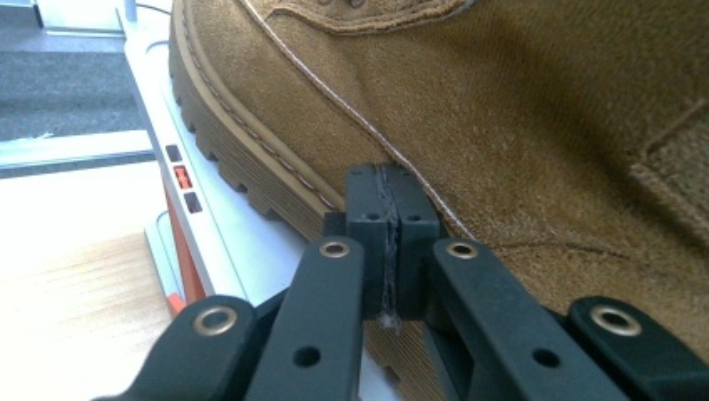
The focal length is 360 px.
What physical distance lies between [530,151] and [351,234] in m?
0.059

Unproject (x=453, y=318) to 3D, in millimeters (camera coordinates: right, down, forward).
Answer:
(19, 22, 67)

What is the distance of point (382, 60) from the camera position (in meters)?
0.124

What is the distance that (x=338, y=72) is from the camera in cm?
13.3

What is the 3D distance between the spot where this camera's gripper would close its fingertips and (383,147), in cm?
2.1

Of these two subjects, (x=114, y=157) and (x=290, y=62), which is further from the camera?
(x=114, y=157)

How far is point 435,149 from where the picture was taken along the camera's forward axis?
11.9cm

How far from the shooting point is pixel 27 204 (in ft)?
0.914

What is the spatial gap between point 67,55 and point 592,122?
1548 millimetres

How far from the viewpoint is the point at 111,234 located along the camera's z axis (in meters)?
0.288

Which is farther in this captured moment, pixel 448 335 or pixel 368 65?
pixel 368 65

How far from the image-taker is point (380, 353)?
11.1 centimetres

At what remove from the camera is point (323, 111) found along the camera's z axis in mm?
135

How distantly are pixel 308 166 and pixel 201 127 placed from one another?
51 millimetres

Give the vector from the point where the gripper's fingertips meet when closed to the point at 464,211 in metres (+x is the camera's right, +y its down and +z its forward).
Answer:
(0.031, 0.008, 0.010)

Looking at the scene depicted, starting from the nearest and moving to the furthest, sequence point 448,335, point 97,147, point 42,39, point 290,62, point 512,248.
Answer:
1. point 448,335
2. point 512,248
3. point 290,62
4. point 97,147
5. point 42,39

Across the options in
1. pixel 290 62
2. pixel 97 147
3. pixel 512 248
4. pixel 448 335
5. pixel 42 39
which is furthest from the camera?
pixel 42 39

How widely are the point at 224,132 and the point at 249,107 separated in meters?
0.014

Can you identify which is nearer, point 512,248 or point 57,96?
point 512,248

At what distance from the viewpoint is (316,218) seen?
0.402 ft

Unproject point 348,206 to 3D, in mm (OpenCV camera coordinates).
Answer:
(-1, 1, 91)

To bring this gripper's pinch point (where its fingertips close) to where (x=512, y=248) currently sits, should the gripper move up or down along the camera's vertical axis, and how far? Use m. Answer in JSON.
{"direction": "down", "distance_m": 0.019}

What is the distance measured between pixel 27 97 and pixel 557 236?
1406mm

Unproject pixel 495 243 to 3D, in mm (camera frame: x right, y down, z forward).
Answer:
(44, 13, 112)

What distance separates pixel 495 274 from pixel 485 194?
1.94 inches

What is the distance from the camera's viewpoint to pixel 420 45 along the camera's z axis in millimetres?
115

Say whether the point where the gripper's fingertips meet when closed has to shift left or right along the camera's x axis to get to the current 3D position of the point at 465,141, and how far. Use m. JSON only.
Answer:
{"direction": "right", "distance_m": 0.031}
